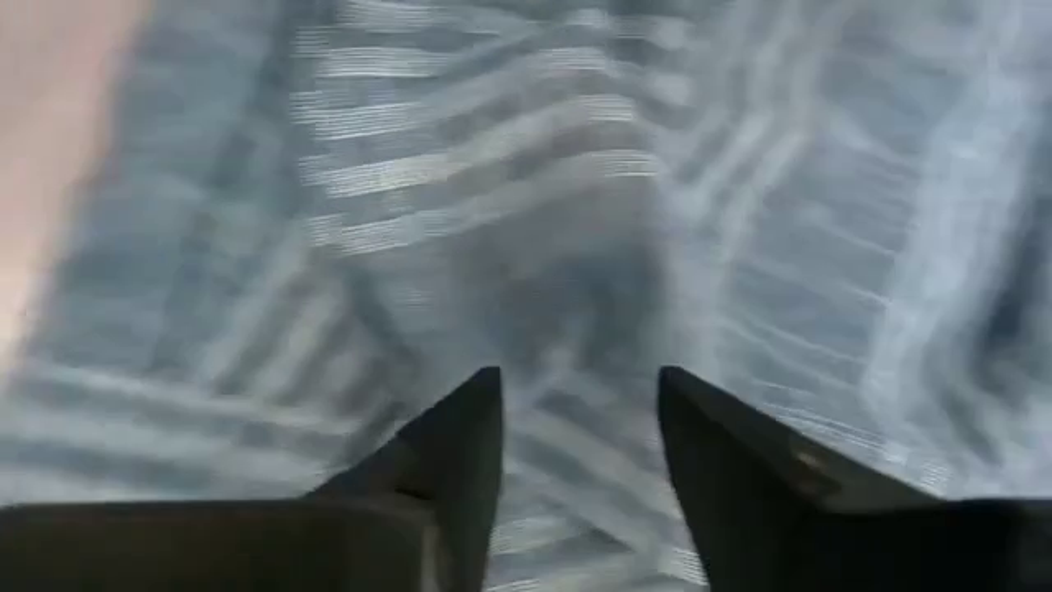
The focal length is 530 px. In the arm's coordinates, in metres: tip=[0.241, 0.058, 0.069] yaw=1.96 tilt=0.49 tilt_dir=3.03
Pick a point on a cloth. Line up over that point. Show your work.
Cloth: at (740, 232)
Where the gripper would land: (519, 376)
Gap right in the image ≈ 0.085 m
Gap up in the image ≈ 0.051 m
Image right, in the arm's axes = (cos(yaw), sin(yaw)) = (cos(1.96), sin(1.96)) = (-0.379, 0.925)
Image up, in the arm's axes = (-sin(yaw), cos(yaw)) = (-0.925, -0.379)
Move = gap right × image right + gap up × image up = 0.085 × (-0.379, 0.925) + 0.051 × (-0.925, -0.379) = (-0.079, 0.059) m
Goal = tip + move = (0.241, 0.058) + (-0.079, 0.059) = (0.162, 0.117) m
Length of the move = √((-0.079)² + 0.059²) = 0.099 m
Lined up already (within 0.02 m)? 0.099 ≥ 0.02, so no
